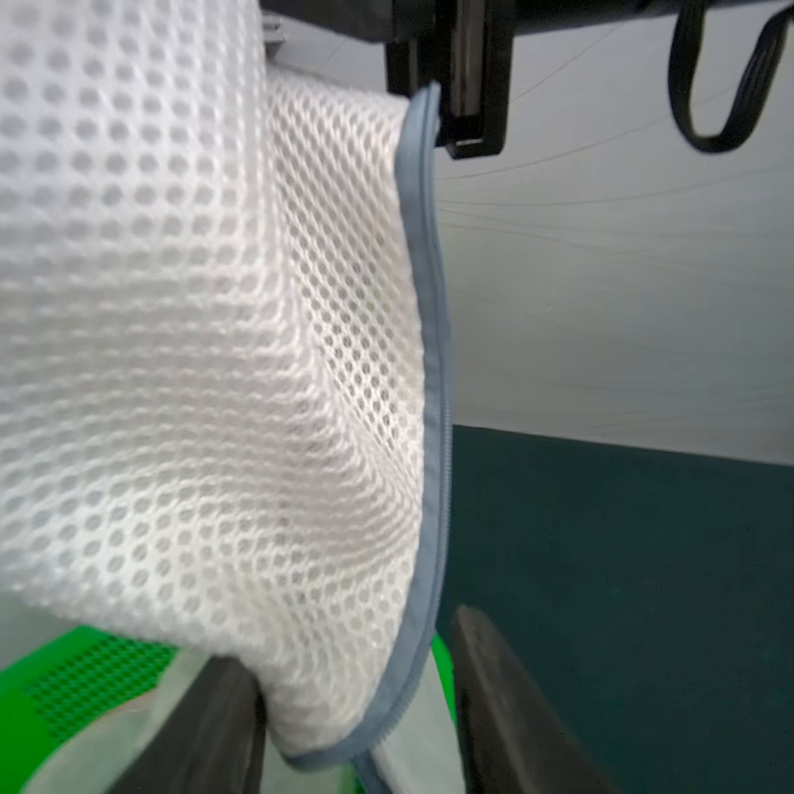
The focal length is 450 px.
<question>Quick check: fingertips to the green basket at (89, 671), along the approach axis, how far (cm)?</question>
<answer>18 centimeters.</answer>
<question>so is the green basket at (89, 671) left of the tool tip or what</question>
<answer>Yep.</answer>
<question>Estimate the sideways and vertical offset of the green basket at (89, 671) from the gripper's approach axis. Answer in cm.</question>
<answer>Left 23 centimeters / down 29 centimeters.</answer>
